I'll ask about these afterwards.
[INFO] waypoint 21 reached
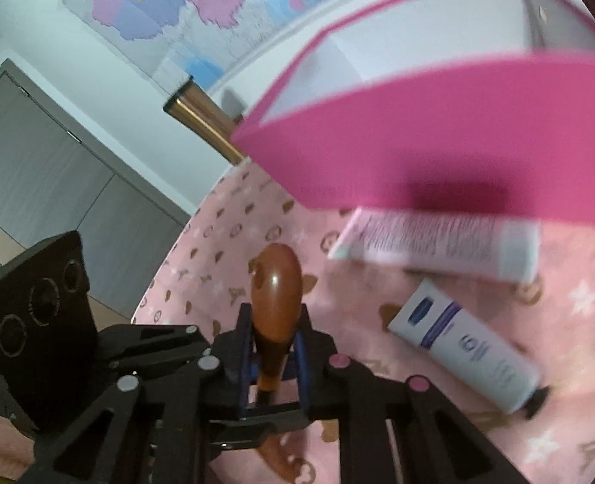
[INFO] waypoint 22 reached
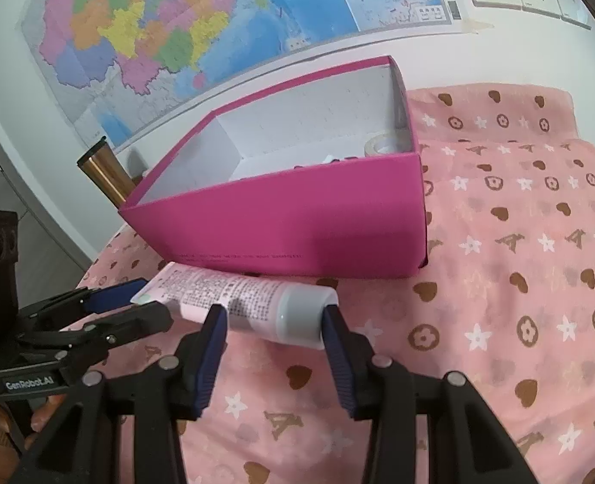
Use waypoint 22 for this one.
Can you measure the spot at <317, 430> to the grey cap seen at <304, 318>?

approx. 8.2 cm

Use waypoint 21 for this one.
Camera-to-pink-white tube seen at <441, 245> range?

approx. 12.9 cm

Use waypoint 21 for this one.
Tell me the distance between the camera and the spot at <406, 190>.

approx. 16.6 cm

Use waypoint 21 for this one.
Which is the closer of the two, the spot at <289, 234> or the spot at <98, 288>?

the spot at <289, 234>

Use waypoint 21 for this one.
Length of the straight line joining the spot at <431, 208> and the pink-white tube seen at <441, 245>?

approx. 5.0 cm

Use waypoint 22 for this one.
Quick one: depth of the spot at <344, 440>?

approx. 12.1 cm

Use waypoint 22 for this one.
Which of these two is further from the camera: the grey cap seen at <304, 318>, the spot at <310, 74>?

the spot at <310, 74>

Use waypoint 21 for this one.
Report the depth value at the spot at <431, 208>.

approx. 16.9 cm

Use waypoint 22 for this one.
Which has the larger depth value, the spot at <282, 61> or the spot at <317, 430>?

the spot at <282, 61>

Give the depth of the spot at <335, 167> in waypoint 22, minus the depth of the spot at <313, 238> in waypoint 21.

-10.9 cm

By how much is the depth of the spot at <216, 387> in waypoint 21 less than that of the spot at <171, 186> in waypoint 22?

24.7 cm

